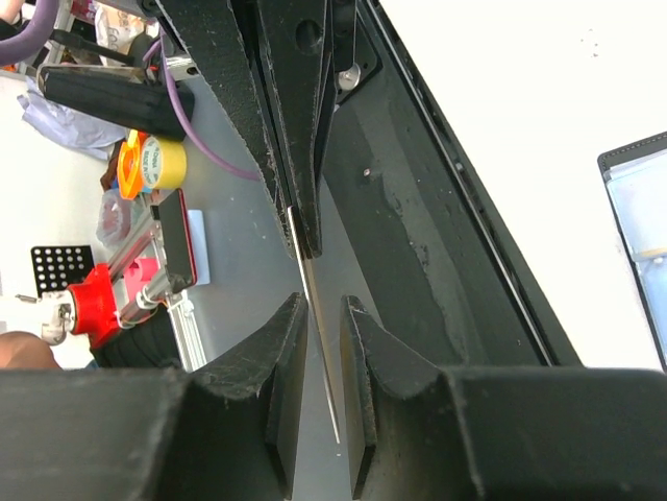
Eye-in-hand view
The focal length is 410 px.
Work out how far the surface at <400, 336> is from the camera's viewpoint.
approximately 41.8 cm
farther from camera: the surface at <345, 206> or the surface at <253, 234>?
the surface at <253, 234>
Is the surface at <369, 472> in front of the surface at <475, 172>, as seen from the camera? Answer yes or no.
yes
What distance is the surface at <589, 96> from the camera at?
approximately 29.8 cm
Estimate the real-world distance between the surface at <253, 234> and the surface at <133, 418>.
approximately 56.1 cm
